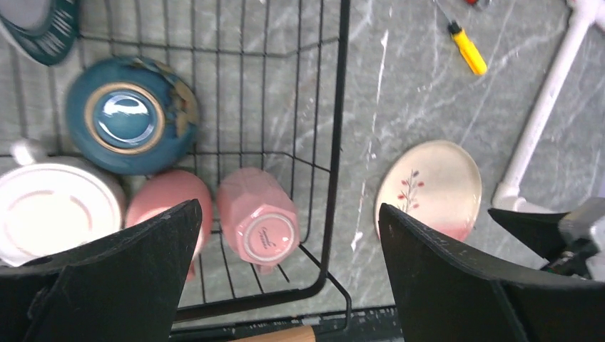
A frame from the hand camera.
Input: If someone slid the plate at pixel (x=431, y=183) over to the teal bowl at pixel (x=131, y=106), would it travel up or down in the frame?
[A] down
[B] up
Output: B
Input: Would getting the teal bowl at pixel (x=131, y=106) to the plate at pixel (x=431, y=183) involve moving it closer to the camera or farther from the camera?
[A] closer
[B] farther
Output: B
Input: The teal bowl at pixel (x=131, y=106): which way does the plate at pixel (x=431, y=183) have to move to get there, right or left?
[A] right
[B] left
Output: B
